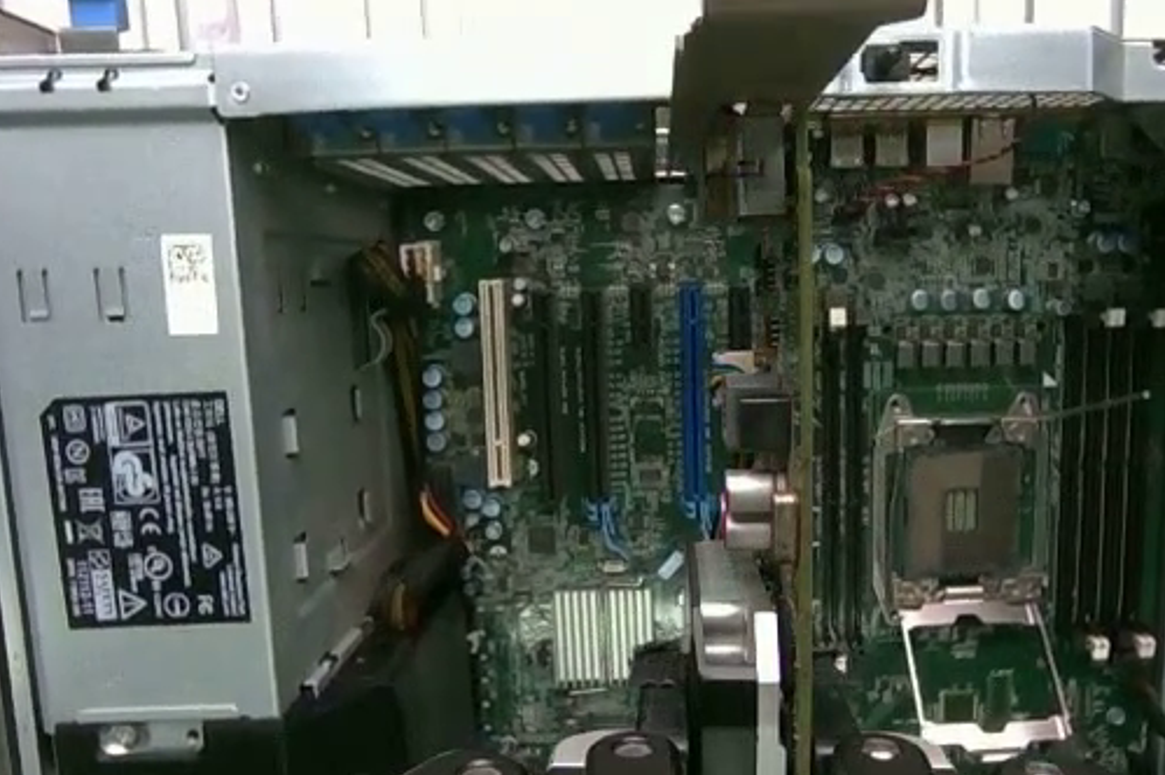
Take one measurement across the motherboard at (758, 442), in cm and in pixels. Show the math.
True span: about 31.9 cm
Edges: (423, 442), (1161, 442)
Span in pixels = 1161 - 423 = 738 px
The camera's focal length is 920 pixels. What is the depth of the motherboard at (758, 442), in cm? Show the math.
Depth = focal length * true span / span in pixels = 920 * 31.9 / 738 = 39.8 cm
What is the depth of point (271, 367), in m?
0.260
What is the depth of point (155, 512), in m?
0.248
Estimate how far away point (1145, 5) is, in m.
0.397
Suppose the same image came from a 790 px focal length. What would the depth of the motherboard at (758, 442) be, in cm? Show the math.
Depth = focal length * true span / span in pixels = 790 * 31.9 / 738 = 34.1 cm
